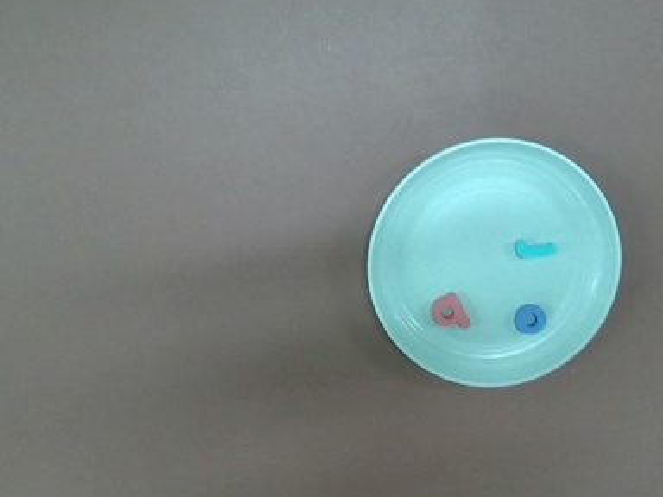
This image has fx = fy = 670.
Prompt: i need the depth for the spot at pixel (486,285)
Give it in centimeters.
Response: approx. 54.0 cm

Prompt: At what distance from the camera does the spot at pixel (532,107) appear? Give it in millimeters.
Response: approx. 520 mm

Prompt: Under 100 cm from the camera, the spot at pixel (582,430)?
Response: yes

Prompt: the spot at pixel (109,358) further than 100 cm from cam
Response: no

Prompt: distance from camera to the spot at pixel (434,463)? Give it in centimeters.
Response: approx. 57.1 cm

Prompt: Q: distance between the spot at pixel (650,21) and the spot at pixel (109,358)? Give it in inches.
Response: approx. 20.0 in

